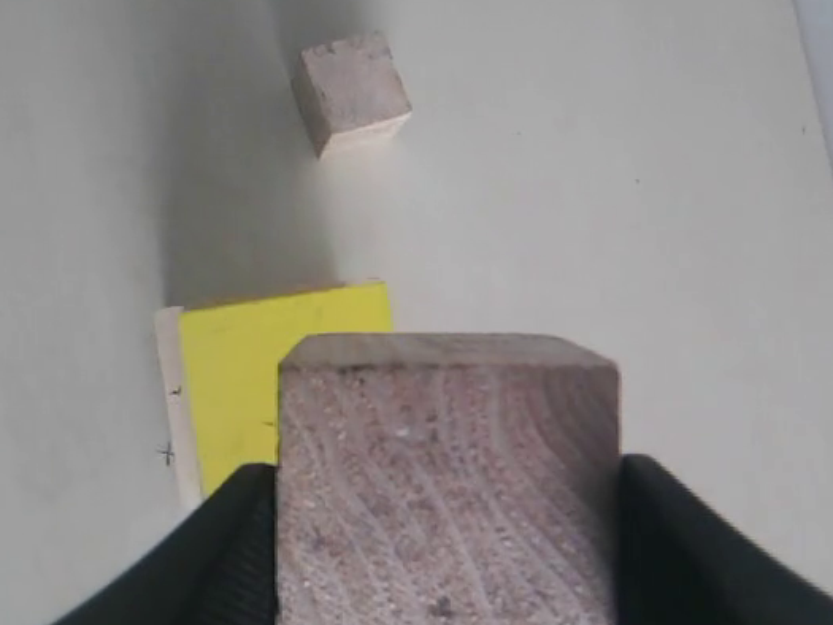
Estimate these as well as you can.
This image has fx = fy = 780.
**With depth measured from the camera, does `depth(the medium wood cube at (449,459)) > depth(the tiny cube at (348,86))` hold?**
No

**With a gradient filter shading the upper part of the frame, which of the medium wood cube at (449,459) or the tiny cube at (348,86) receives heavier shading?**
The tiny cube

